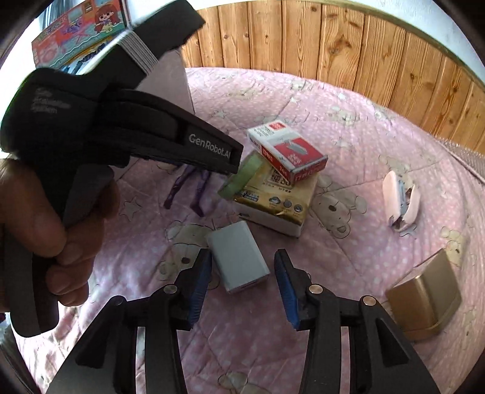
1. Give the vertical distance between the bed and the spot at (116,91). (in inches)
About 4.7 inches.
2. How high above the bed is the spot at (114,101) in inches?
About 4.6 inches.
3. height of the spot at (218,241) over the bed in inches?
About 0.8 inches.
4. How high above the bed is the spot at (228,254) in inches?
About 0.8 inches.
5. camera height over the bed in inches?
About 5.2 inches.
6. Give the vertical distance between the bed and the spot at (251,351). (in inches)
About 0.0 inches.
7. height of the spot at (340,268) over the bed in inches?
About 0.0 inches.
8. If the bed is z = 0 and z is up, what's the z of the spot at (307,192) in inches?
About 1.0 inches.
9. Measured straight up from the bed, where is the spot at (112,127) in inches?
About 4.3 inches.
